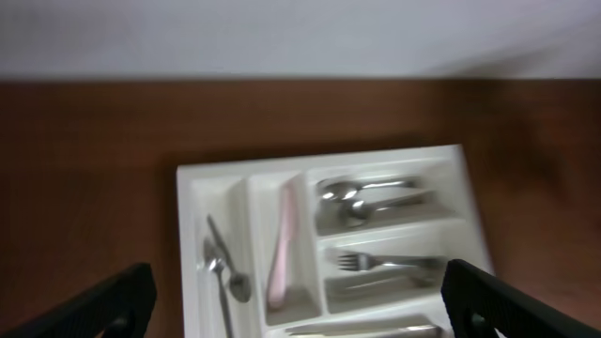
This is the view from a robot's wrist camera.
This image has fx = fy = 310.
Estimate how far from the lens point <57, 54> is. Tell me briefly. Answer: Seen from the camera, point <57, 54> lies at a depth of 16.6 in.
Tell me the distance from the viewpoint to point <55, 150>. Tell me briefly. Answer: Looking through the camera, point <55, 150> is about 17.9 in away.
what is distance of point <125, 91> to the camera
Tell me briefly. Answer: Seen from the camera, point <125, 91> lies at a depth of 19.8 in.
